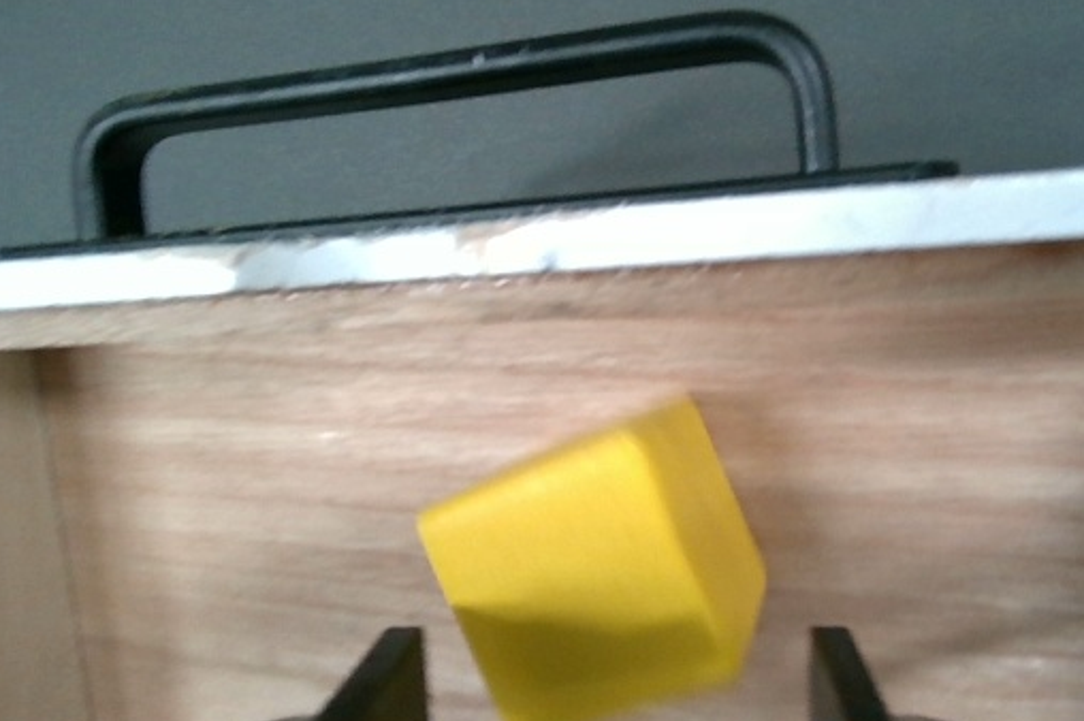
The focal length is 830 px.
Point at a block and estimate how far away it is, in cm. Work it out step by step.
Location: (598, 568)
Edges: (551, 453), (653, 700)
Apparent size = √((653 − 551)² + (700 − 453)²) = 267 px
True size ≈ 4.6 cm
Depth = focal length × true size ÷ apparent size = 830 × 4.6 ÷ 267 = 14.3 cm
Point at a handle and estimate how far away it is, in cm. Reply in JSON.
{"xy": [116, 146], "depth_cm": 17.7}
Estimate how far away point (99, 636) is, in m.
0.239
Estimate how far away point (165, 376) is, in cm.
21.9
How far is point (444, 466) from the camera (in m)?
0.207
